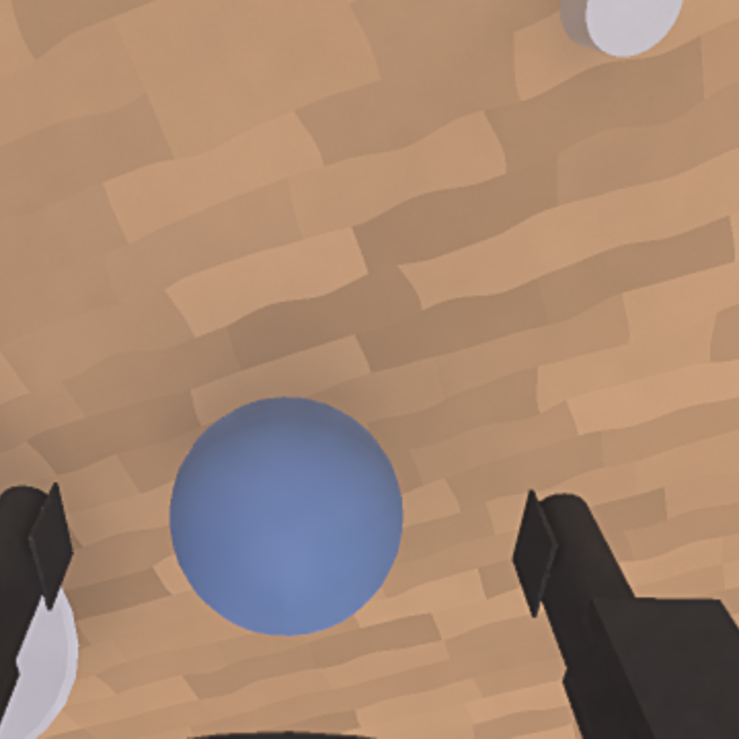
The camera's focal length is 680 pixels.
Among the ball and the cap, the end effector's fingertips are closer to the ball.
The forward distance from the fingertips along the tool axis to the surface at [469, 241] is 44 mm.
Measured against the claw, the surface at [701, 237] lies right.
The lateral correction needed for the surface at [469, 241] is to the right.
The along-axis distance from the fingertips to the surface at [701, 237] works out to 47 mm.
